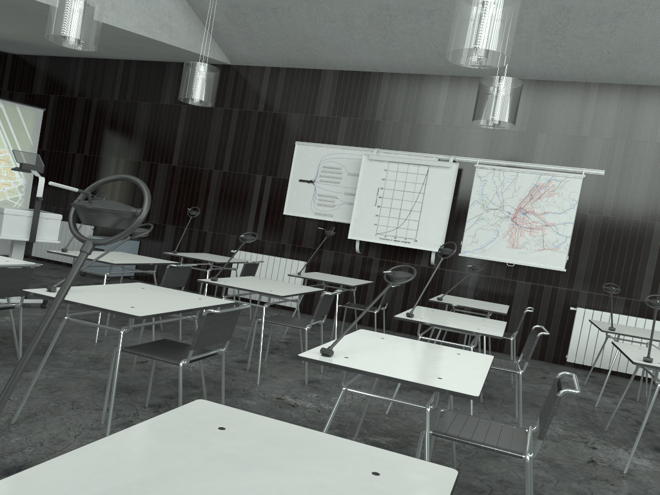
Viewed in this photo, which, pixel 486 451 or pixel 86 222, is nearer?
pixel 86 222

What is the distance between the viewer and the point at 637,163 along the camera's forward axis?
636 centimetres

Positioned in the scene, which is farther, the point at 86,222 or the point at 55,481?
the point at 55,481

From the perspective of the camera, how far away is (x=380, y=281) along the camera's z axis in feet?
23.8

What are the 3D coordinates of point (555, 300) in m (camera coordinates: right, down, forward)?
(2.60, 0.61, 6.59)

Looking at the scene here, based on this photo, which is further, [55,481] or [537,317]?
[537,317]

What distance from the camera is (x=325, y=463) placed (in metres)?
1.25

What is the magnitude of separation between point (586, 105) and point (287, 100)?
3754 mm

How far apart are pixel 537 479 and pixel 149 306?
224 centimetres

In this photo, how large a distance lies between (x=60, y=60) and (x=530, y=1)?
719cm

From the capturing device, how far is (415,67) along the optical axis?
712cm

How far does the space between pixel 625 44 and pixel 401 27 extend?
2.33 meters

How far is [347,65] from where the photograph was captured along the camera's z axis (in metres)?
7.44

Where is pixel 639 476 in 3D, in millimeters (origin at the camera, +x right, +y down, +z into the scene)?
(1806, 1339, 3341)

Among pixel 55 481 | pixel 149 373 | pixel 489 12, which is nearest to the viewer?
pixel 55 481

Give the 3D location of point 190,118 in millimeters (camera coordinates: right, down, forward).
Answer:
(-2018, -1860, 8267)

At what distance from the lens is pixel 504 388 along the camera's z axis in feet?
16.5

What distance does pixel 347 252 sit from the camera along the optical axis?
7414 millimetres

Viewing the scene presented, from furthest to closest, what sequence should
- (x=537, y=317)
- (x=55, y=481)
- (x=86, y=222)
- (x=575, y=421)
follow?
(x=537, y=317) → (x=575, y=421) → (x=55, y=481) → (x=86, y=222)

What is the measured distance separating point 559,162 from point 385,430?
4.42m

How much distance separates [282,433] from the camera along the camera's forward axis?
1.39m

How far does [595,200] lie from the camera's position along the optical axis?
21.3ft

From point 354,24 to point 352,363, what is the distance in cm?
534
